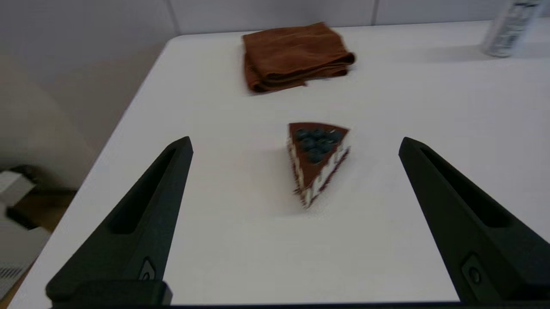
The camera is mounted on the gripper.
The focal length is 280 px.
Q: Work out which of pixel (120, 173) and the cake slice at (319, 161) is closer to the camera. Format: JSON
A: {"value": "cake slice at (319, 161)"}
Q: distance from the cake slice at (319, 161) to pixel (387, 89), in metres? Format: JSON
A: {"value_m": 0.214}
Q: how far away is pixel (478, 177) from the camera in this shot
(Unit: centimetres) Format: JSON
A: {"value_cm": 30.4}
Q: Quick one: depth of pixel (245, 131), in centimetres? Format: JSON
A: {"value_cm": 37.9}
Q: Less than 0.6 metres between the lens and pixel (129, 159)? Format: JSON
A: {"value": true}
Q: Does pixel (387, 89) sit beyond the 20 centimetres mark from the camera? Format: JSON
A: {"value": true}
